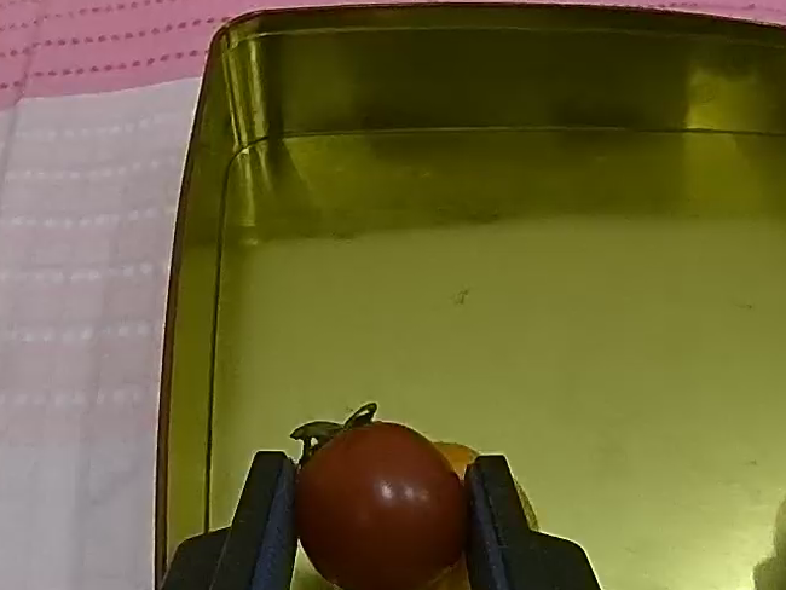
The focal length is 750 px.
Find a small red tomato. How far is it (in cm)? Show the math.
Position in the image: (382, 508)
Edge pixels: (313, 564), (444, 459)
Size in pixels = √((444 − 313)² + (564 − 459)²) = 168 px
Actual size ≈ 2.6 cm
Depth = focal length × actual size ÷ size in pixels = 750 × 2.6 ÷ 168 = 11.6 cm
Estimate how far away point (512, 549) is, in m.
0.093
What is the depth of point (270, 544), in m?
0.098
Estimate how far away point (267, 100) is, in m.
0.213
